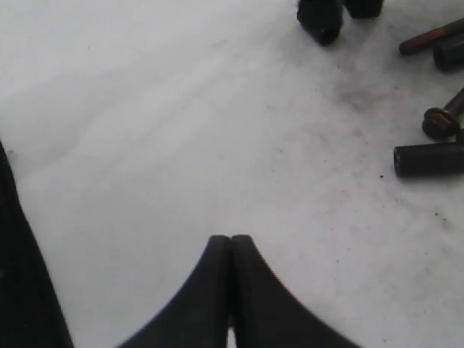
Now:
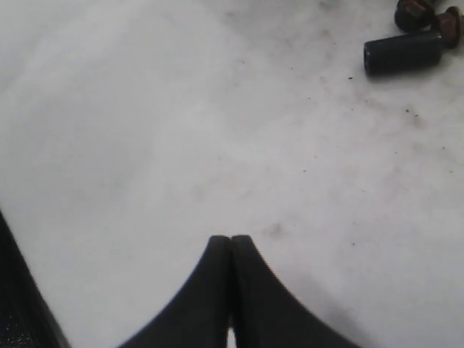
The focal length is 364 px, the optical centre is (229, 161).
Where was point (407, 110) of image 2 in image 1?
[436, 214]
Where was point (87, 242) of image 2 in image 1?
[123, 311]
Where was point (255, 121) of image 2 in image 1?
[289, 207]
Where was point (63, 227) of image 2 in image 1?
[101, 293]
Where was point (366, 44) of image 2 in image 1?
[396, 148]
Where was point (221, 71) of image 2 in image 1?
[260, 158]
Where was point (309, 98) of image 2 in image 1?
[342, 191]
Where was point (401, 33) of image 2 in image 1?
[428, 139]
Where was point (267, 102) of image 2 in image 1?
[301, 191]
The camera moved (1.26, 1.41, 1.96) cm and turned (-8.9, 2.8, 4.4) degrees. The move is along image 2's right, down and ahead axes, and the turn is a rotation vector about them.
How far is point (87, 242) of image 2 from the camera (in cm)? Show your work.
In image 1: (123, 311)
Lens distortion: small
With the camera's turn undone = (123, 311) rotated by (8.9, -2.8, -4.4) degrees = (119, 258)
Disparity in x = 119 - 87 = 32 px
Pixels from centre = 119 - 229 = -110 px
Depth = (focal length * move right - pixels from centre * move ahead) / disparity = (364 * 1.26 - (-110) * 1.96) / 32 = (458.64 - (-215.6)) / 32 = 674.24 / 32 = 21.1 cm
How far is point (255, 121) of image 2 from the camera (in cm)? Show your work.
In image 1: (289, 207)
Lens distortion: small
With the camera's turn undone = (289, 207) rotated by (8.9, -2.8, -4.4) degrees = (272, 146)
Disparity in y = 146 - 121 = 25 px
Pixels from centre = 146 - 161 = -15 px
Depth = (focal length * move down - pixels from centre * move ahead) / disparity = (364 * 1.41 - (-15) * 1.96) / 25 = (513.24 - (-29.4)) / 25 = 542.64 / 25 = 21.7 cm
